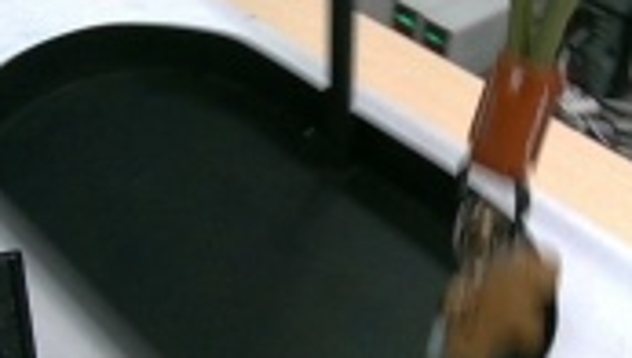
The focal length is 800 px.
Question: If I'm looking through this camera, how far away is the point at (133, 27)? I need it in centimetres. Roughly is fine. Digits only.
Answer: 43

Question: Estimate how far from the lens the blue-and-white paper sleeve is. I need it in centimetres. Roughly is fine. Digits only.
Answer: not found

